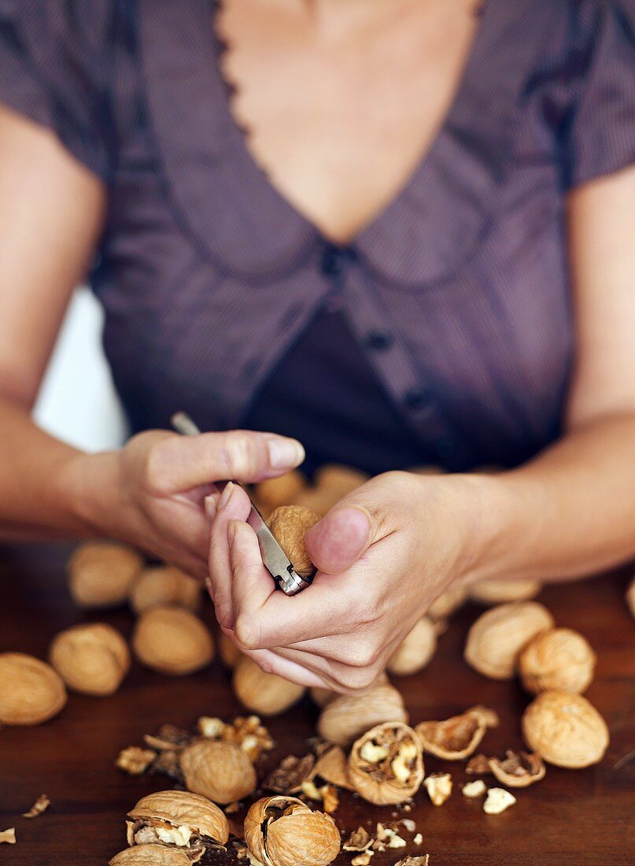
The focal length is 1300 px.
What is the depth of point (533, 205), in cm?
72.2
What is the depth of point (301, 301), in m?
0.723
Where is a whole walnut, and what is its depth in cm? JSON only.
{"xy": [359, 713], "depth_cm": 55.1}
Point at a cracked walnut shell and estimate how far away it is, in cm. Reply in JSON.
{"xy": [177, 822], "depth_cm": 50.2}
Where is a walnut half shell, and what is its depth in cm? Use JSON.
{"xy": [387, 764], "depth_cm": 52.9}
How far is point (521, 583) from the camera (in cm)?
64.3
